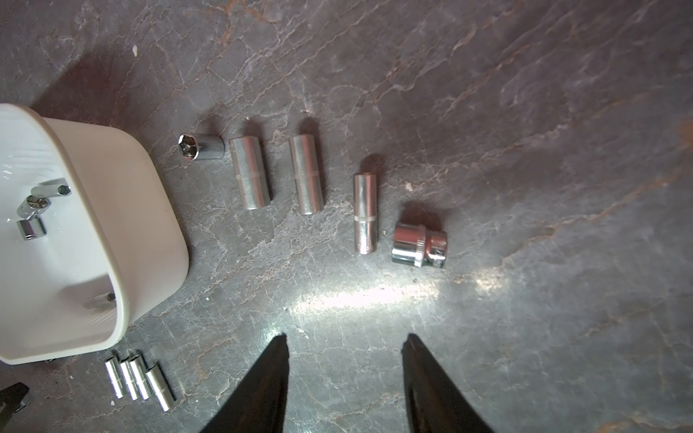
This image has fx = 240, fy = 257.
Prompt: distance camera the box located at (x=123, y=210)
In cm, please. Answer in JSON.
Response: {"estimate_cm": 17.2}

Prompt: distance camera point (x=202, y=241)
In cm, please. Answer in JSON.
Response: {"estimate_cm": 21.4}

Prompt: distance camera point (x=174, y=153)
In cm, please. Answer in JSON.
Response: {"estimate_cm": 20.2}

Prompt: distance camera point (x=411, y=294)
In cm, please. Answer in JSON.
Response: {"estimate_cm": 16.8}

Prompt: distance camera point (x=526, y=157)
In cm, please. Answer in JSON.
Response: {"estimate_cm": 13.2}

